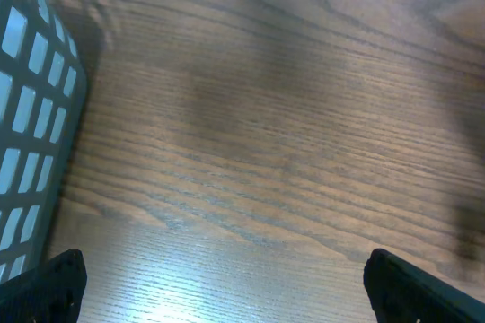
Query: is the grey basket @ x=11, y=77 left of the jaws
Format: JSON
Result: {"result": true}
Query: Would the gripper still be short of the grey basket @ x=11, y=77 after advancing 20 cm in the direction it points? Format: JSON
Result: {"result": false}
